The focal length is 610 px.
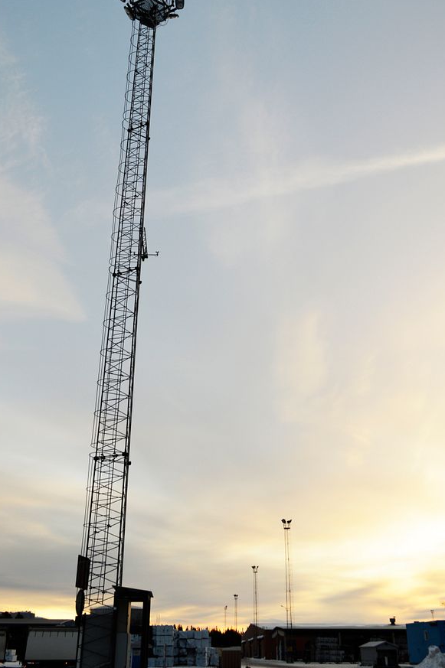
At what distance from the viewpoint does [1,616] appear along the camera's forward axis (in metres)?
75.2

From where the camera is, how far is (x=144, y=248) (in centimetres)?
3946

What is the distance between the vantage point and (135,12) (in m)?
47.1

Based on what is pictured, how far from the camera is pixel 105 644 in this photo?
2222 cm

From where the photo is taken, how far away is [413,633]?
77.8 metres

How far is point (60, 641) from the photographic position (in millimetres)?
59263

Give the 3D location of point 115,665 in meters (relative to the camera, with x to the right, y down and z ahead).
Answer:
(-3.67, 11.37, 21.16)

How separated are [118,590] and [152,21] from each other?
138 feet

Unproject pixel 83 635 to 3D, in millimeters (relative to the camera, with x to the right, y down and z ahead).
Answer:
(-4994, 10893, 22297)

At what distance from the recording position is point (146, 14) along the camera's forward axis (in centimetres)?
4706

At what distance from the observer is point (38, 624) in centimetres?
6355

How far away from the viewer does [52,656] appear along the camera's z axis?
59.1 m

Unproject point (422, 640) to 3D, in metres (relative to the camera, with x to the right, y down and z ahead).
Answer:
(24.62, 37.74, 74.75)

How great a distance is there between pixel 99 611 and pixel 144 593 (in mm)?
3599

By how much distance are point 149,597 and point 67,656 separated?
44.2 meters
